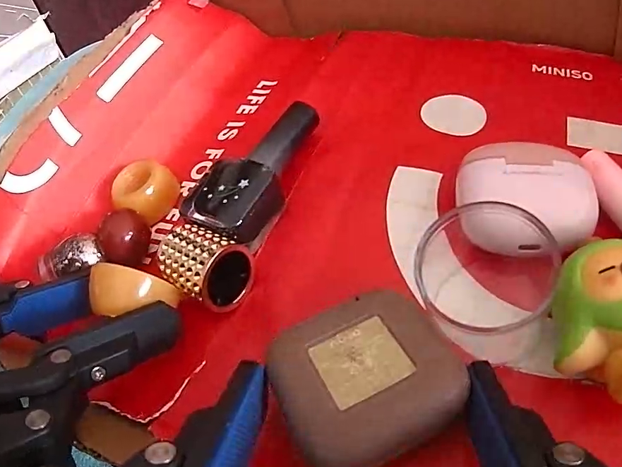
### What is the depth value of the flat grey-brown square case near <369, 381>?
Approximately 0.107 meters.

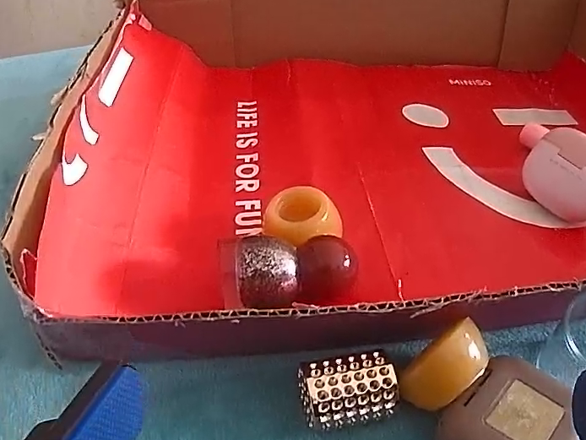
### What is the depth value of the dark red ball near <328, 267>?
Approximately 0.203 meters.

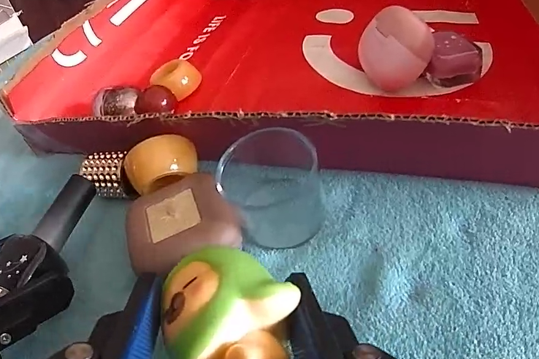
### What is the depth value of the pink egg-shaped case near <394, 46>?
Approximately 0.170 meters.

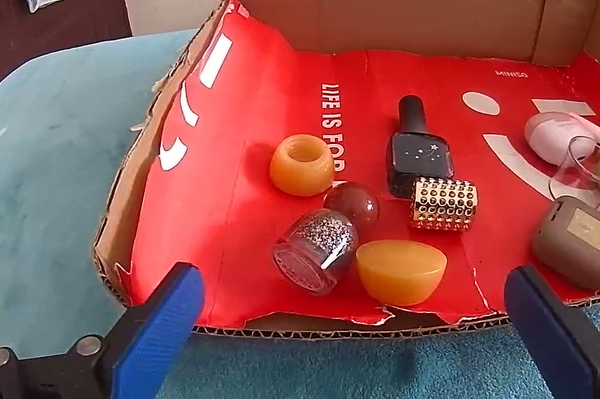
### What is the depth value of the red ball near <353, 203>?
Approximately 0.168 meters.

